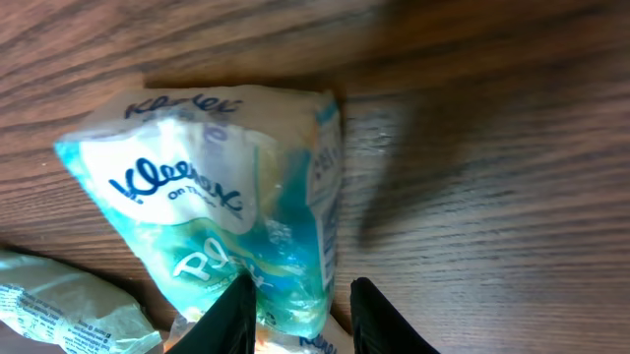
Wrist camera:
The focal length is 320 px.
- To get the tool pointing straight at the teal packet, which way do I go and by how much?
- left by 2.2 centimetres, up by 4.5 centimetres
